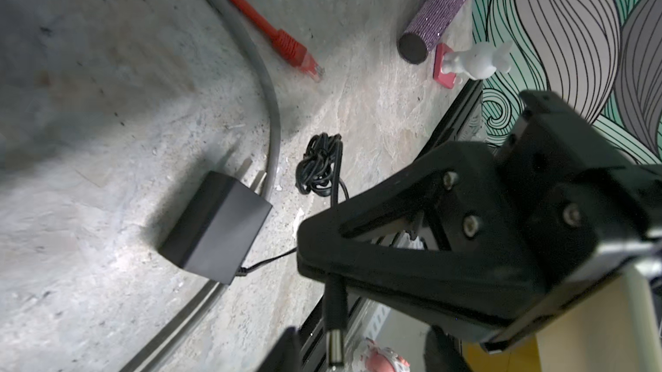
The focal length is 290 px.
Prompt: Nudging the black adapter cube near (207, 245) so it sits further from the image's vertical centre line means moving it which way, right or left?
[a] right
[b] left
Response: b

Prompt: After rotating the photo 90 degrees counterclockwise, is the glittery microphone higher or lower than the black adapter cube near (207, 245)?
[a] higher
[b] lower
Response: a

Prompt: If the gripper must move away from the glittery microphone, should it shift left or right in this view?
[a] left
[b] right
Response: a

